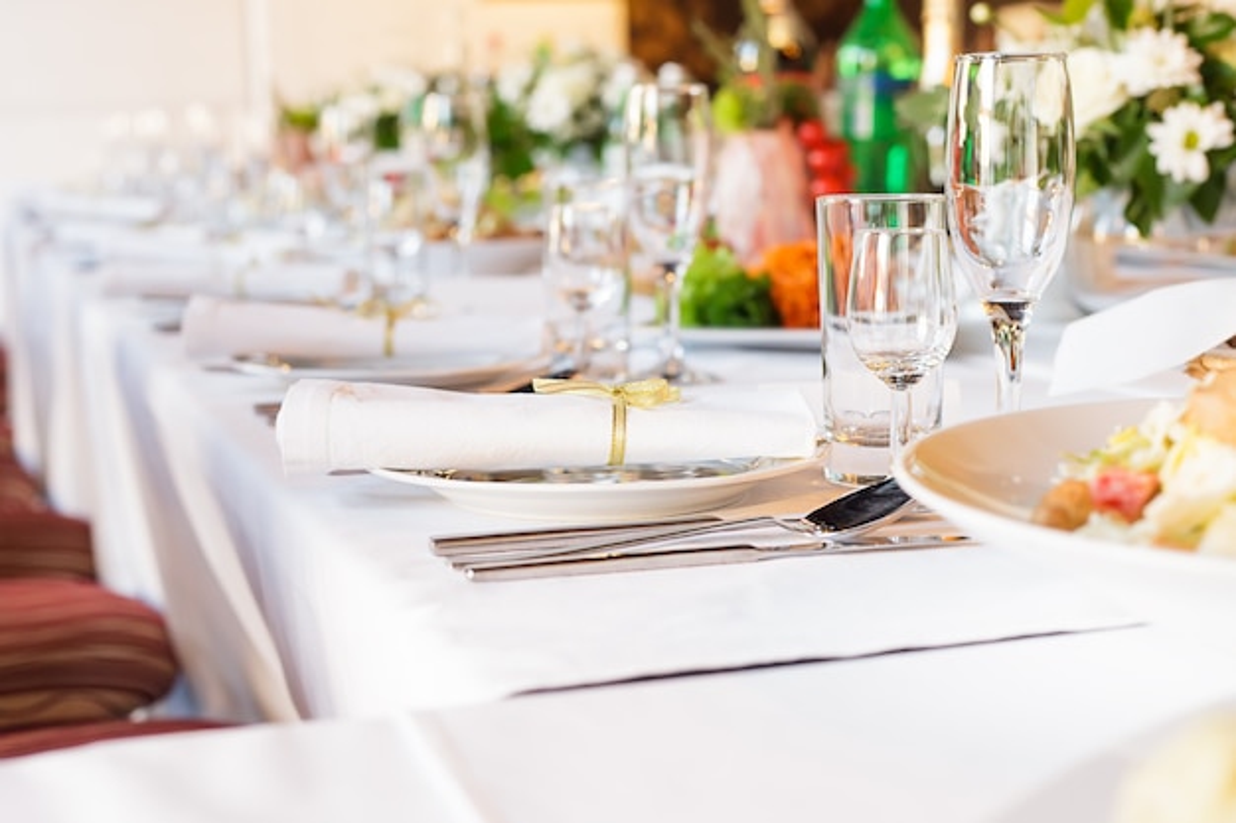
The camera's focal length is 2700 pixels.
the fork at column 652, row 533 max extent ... 206 mm.
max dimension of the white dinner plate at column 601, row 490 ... 193 mm.
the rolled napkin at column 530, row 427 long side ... 241 mm.
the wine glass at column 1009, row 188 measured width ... 55 mm.
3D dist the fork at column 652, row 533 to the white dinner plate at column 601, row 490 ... 30 mm.
